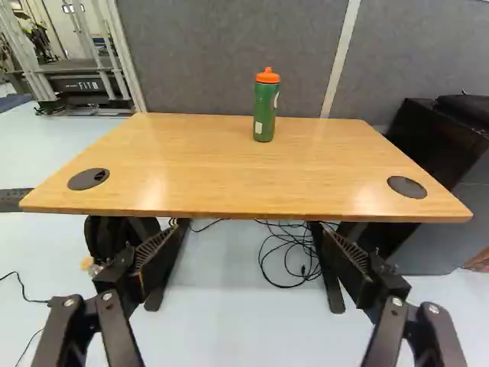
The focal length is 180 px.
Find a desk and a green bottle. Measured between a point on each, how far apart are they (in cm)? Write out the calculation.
Desk: at (229, 172), depth ≈ 49.8 cm
Green bottle: at (265, 112), depth ≈ 56.5 cm
Difference in the image plane ≈ 21.9 cm
Depth difference = 56.5 − 49.8 = 6.7 cm
Distance = √(difference in the image plane² + depth difference²) = √(21.9² + 6.7²) = 22.9 cm
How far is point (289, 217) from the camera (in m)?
0.386
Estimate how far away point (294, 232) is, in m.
1.103
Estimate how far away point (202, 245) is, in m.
1.038
